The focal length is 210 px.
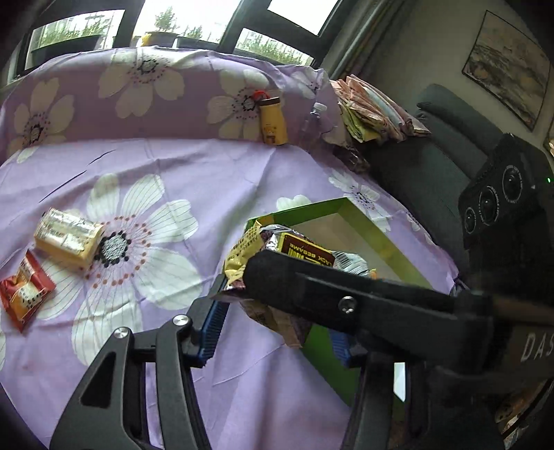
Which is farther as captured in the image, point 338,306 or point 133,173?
point 133,173

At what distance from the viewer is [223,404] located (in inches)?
5.28

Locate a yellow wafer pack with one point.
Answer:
(68,237)

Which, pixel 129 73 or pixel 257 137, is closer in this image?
pixel 129 73

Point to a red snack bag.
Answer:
(24,290)

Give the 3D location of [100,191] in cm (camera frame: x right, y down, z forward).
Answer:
(-25.6, -5.0, 22.5)

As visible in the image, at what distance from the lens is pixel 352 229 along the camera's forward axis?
34.5 cm

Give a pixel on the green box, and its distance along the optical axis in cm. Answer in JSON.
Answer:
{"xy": [329, 215], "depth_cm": 34.4}

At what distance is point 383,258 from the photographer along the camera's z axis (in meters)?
0.31

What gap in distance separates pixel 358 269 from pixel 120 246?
27.9 centimetres

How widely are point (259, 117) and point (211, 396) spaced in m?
0.62

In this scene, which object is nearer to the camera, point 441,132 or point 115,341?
point 115,341

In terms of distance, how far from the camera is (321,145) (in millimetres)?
676

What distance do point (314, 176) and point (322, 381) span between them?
435 mm

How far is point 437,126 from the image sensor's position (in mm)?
737

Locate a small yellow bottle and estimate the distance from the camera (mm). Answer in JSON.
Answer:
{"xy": [273, 119], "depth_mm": 532}

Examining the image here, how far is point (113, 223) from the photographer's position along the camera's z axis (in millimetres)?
213

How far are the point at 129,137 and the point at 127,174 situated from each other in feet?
0.51

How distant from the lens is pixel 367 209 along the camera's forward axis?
52.8 centimetres

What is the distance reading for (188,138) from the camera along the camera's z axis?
42.4 centimetres

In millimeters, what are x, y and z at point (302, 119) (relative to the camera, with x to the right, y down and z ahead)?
(78, -326, 589)
